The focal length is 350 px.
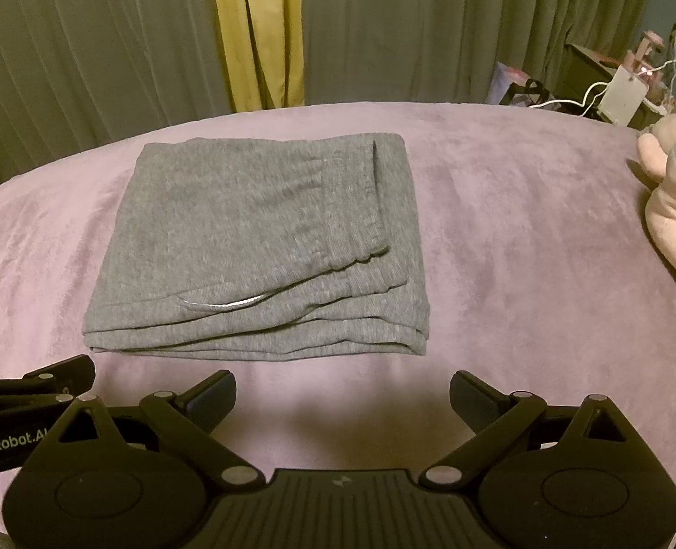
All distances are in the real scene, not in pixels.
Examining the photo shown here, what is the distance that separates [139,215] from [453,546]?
38.7cm

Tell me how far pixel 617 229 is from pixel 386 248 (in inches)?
14.44

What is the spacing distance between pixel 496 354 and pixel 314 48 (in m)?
1.113

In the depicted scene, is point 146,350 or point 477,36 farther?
point 477,36

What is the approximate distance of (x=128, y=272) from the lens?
29.4 centimetres

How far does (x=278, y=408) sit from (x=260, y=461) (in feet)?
0.165

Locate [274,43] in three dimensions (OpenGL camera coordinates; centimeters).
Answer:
(-20.8, 75.3, -93.5)

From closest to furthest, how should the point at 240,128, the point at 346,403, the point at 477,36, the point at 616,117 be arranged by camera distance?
1. the point at 346,403
2. the point at 240,128
3. the point at 616,117
4. the point at 477,36

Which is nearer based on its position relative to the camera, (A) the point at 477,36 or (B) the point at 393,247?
(B) the point at 393,247

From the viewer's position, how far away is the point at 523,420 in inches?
2.83

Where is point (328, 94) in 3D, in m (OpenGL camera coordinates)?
(-0.035, 0.660, -1.153)

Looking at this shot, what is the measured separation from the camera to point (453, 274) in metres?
0.347

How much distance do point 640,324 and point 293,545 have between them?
45.8cm

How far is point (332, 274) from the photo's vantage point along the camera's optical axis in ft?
0.983

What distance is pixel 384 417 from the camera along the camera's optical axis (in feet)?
0.905

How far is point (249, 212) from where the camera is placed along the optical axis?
1.096 ft

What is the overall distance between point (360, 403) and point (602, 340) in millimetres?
277

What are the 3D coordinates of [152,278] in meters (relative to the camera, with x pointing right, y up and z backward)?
(-0.174, -0.002, -0.294)

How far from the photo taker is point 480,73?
1058 millimetres

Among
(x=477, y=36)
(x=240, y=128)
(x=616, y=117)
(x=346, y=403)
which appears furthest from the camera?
(x=477, y=36)

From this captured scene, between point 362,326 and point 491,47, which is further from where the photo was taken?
point 491,47

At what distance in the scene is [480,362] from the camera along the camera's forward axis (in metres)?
0.299

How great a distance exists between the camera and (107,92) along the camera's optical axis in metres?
0.943
